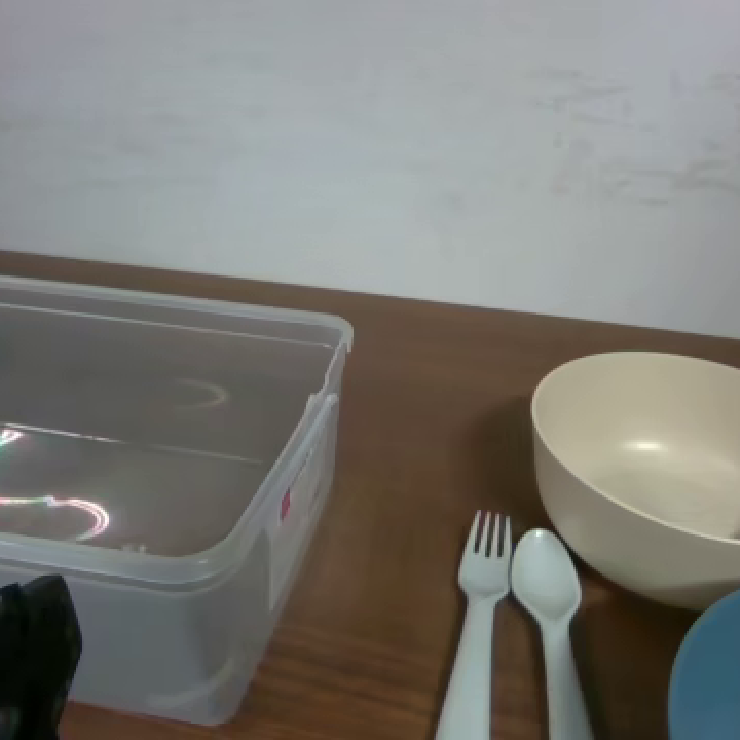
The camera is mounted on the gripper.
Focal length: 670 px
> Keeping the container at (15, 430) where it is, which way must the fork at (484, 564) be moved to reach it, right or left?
Left.
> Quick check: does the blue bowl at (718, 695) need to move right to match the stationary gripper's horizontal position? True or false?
False.
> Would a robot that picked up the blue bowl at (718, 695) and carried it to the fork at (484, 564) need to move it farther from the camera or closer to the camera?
Farther.
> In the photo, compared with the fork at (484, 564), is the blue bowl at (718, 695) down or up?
Down.
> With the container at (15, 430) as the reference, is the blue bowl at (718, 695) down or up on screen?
Down.
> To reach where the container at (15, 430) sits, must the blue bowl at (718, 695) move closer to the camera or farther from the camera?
Farther.
